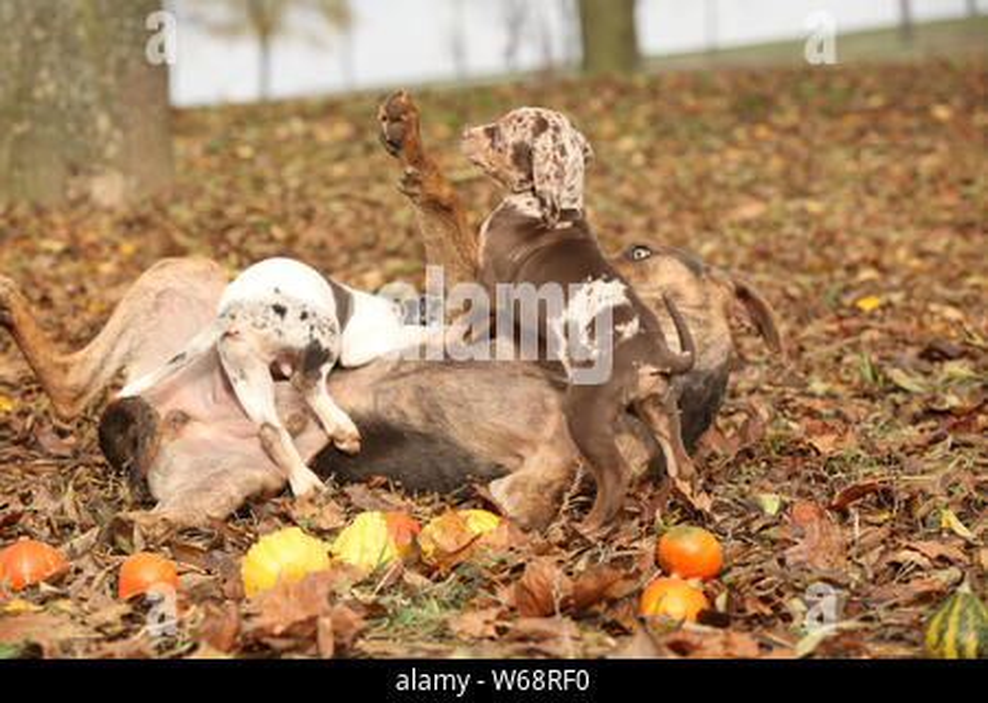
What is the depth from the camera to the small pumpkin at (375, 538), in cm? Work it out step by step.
Opposite edges: (333, 541), (414, 541)
Physical size parallel to the image plane ≈ 25.9 cm
Size in the image = 414 − 333 = 81 px
Focal length ≈ 1020 px
Distance = focal length × physical size / size in the image = 1020 × 25.9 / 81 = 326.1 cm
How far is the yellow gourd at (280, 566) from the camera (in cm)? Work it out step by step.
Opposite edges: (240, 578), (326, 544)
Physical size parallel to the image plane ≈ 27.7 cm
Size in the image = √((326 − 240)² + (578 − 544)²) = 92 px
Distance = focal length × physical size / size in the image = 1020 × 27.7 / 92 = 307.1 cm
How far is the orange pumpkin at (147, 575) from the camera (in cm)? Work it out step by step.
Opposite edges: (117, 575), (178, 575)
Physical size parallel to the image plane ≈ 18.4 cm
Size in the image = 178 − 117 = 61 px
Distance = focal length × physical size / size in the image = 1020 × 18.4 / 61 = 307.7 cm
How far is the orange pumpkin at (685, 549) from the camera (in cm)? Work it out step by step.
Opposite edges: (656, 552), (723, 552)
Physical size parallel to the image plane ≈ 20.9 cm
Size in the image = 723 − 656 = 67 px
Distance = focal length × physical size / size in the image = 1020 × 20.9 / 67 = 318.2 cm
